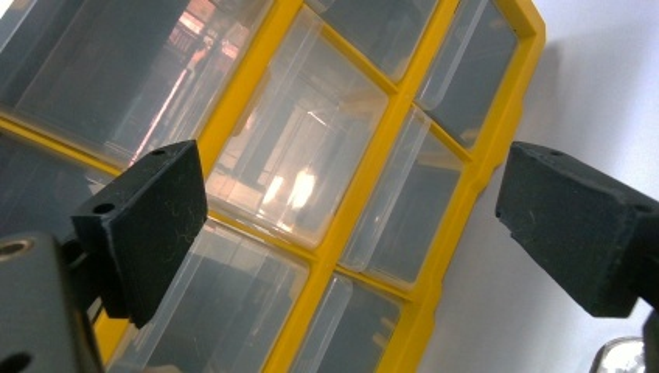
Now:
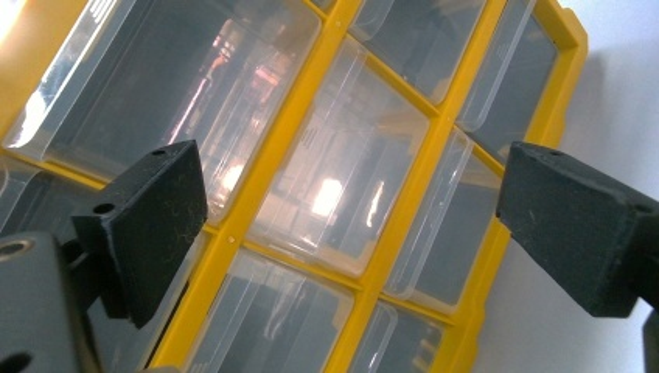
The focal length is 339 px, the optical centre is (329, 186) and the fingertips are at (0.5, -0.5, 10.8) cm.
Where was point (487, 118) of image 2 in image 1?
[445, 98]
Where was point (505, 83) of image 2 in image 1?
[464, 64]
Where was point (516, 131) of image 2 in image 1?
[476, 114]
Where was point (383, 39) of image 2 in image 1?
[340, 12]
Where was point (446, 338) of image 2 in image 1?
[403, 313]
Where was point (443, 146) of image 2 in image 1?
[401, 123]
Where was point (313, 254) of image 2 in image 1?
[268, 223]
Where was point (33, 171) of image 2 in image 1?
out of view
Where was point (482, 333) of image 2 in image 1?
[439, 309]
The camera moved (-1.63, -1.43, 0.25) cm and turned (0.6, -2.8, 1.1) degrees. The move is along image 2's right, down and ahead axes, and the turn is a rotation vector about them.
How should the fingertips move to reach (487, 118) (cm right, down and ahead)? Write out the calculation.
In image 1: (445, 98)
Lens distortion: small
With the camera's turn undone = (445, 98) rotated by (-0.6, 2.8, -1.1) degrees = (462, 98)
Shift in x = 462 - 487 = -25 px
Pixels from centre = 462 - 329 = 133 px
Depth = (focal length · move right - pixels from centre · move ahead) / shift = (339 · (-1.63) - 133 · 0.25) / (-25) = (-552.57 - 33.25) / (-25) = -585.82 / (-25) = 23.4 cm
Right of the camera = (x - centre x) · depth / focal length = (487 - 329) · 23.4 / 339 = 10.9 cm
Down from the camera = (y - centre y) · depth / focal length = (118 - 186) · 23.4 / 339 = -4.7 cm
Offset = (right, down, depth) - fingertips = (10.9, -4.7, 23.4) - (0.5, -0.5, 10.8) = (10.4, -4.2, 12.6) cm
If I closed now, would that point be between the fingertips? no
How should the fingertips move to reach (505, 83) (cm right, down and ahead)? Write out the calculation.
In image 1: (464, 64)
Lens distortion: small
With the camera's turn undone = (464, 64) rotated by (-0.6, 2.8, -1.1) degrees = (481, 63)
Shift in x = 481 - 505 = -24 px
Pixels from centre = 481 - 329 = 152 px
Depth = (focal length · move right - pixels from centre · move ahead) / shift = (339 · (-1.63) - 152 · 0.25) / (-24) = (-552.57 - 38) / (-24) = -590.57 / (-24) = 24.6 cm
Right of the camera ≈ 12.9 cm
Down from the camera ≈ -7.6 cm
Offset = (right, down, depth) - fingertips = (12.9, -7.6, 24.6) - (0.5, -0.5, 10.8) = (12.4, -7.1, 13.8) cm
If I closed now, would that point be between the fingertips? no
